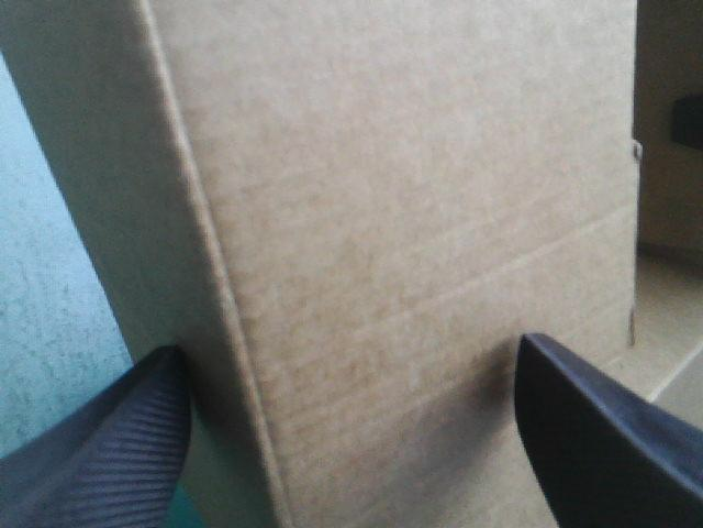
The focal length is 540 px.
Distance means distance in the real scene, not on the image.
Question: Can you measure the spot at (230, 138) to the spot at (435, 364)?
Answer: 6.3 centimeters

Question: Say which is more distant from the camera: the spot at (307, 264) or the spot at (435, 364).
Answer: The spot at (435, 364)

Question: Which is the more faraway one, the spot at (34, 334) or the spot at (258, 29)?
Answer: The spot at (34, 334)

